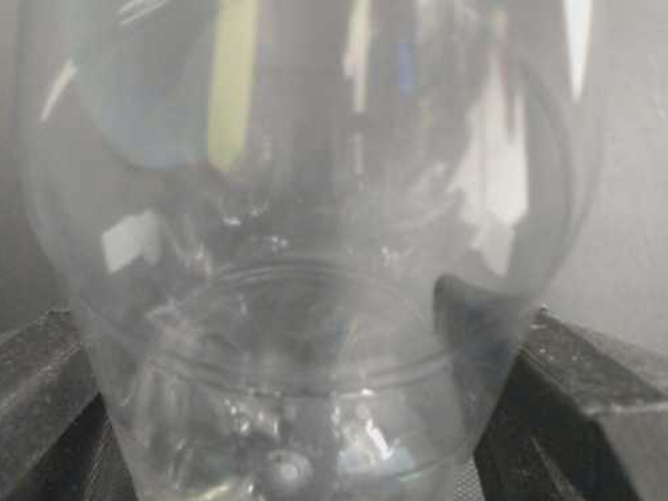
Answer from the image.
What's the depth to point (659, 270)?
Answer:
Approx. 203 mm.
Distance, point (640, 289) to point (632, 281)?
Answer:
Approx. 3 mm.
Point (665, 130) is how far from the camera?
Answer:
Approx. 225 mm.
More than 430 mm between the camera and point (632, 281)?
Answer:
No.
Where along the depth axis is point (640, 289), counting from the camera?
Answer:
Approx. 201 mm.
